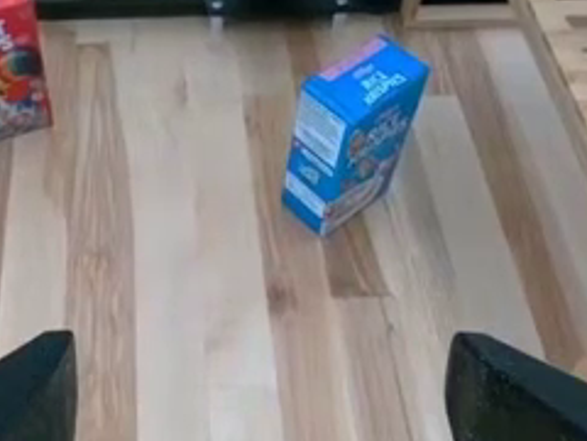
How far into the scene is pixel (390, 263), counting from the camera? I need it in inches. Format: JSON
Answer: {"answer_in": 22.6}
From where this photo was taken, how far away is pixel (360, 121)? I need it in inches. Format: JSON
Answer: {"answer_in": 19.1}
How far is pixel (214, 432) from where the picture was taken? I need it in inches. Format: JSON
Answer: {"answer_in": 18.9}
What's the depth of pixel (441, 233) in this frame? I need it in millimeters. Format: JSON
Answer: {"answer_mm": 595}
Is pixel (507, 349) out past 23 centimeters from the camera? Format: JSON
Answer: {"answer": false}
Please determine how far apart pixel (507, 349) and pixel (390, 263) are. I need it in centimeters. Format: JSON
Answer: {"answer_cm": 47.2}
